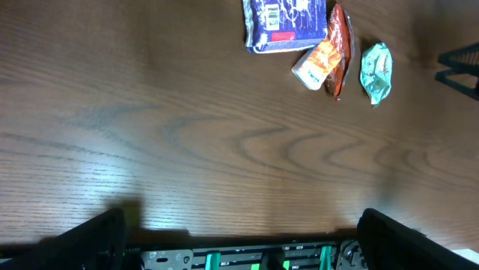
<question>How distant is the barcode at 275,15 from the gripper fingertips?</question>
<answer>0.320 meters</answer>
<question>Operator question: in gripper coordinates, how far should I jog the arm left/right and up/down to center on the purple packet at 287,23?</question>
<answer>right by 0.066 meters; up by 0.063 meters</answer>
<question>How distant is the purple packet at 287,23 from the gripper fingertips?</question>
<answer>0.325 meters</answer>
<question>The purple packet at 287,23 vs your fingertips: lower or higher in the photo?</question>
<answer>higher</answer>
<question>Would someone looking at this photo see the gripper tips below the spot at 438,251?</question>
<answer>no</answer>
